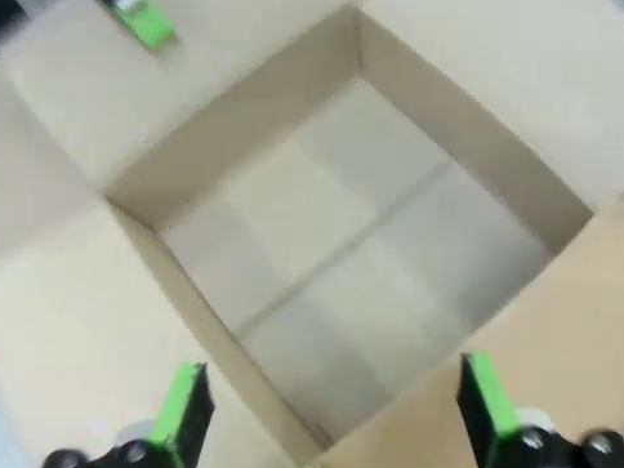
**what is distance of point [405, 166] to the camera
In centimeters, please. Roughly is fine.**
40 centimeters

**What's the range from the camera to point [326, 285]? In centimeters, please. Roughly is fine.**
38 centimeters

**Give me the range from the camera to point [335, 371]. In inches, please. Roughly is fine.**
14 inches

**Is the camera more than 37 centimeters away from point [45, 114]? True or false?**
false

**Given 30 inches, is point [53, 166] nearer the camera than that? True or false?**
true

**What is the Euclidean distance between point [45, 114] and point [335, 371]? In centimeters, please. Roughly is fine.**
29 centimeters

